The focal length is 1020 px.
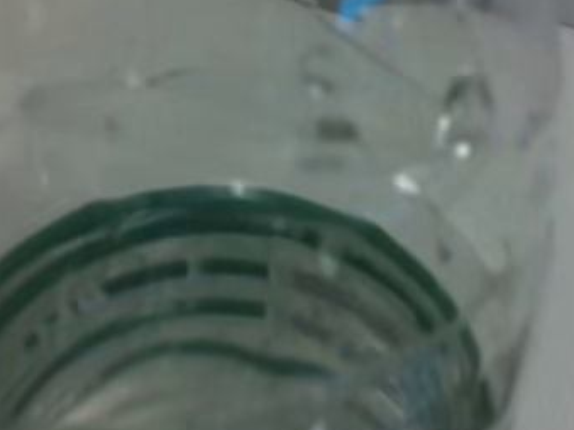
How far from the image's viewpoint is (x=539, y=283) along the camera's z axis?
0.228 m

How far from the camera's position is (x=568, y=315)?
0.721 feet

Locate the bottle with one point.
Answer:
(209, 229)

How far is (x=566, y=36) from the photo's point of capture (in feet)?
1.037

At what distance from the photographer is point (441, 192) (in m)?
0.251

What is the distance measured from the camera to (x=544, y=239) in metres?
0.240

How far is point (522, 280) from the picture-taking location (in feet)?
0.749

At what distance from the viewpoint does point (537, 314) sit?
0.220 m
